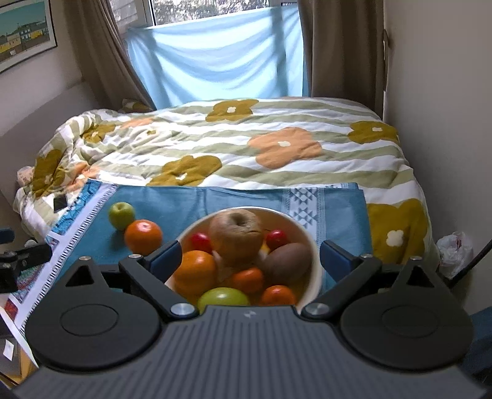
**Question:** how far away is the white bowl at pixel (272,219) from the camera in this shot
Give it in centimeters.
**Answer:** approximately 32.8 centimeters

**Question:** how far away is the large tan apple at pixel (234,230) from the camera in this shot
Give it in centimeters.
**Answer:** approximately 26.8 centimeters

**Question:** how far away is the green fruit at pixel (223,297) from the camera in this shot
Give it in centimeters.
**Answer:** approximately 21.7 centimeters

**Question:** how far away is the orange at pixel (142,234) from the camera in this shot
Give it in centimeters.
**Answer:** approximately 31.1 centimeters

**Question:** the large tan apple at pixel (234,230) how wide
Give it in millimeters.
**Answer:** approximately 66 millimeters

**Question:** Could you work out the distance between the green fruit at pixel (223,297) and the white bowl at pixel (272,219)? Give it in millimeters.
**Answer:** approximately 143 millimeters

